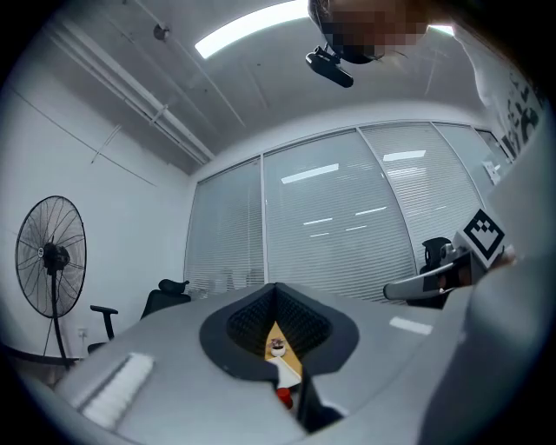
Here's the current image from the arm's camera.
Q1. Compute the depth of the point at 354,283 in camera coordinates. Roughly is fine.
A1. ~76 centimetres

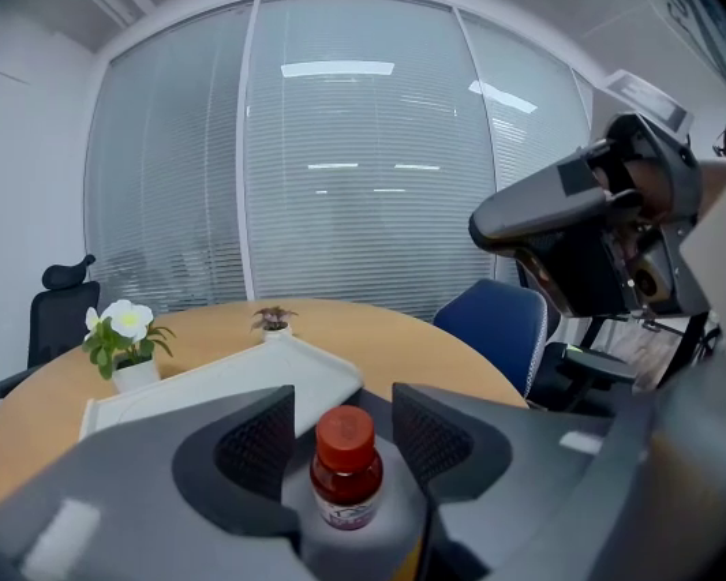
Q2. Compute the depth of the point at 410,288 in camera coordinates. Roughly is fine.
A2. ~88 centimetres

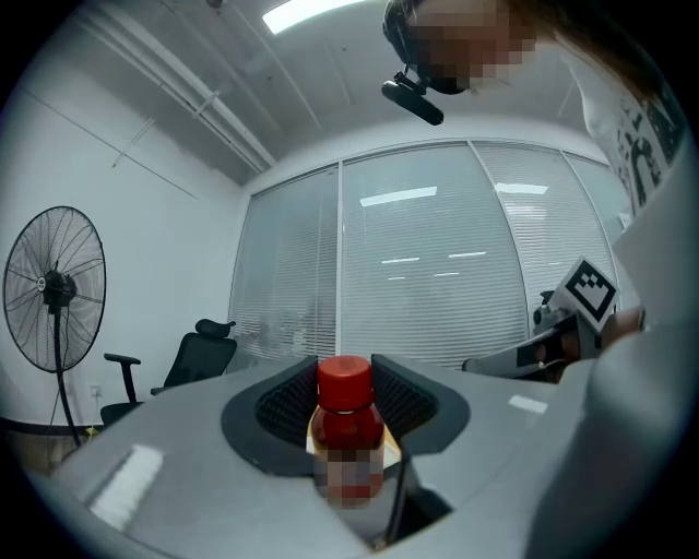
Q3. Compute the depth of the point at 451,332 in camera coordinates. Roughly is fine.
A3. ~77 centimetres

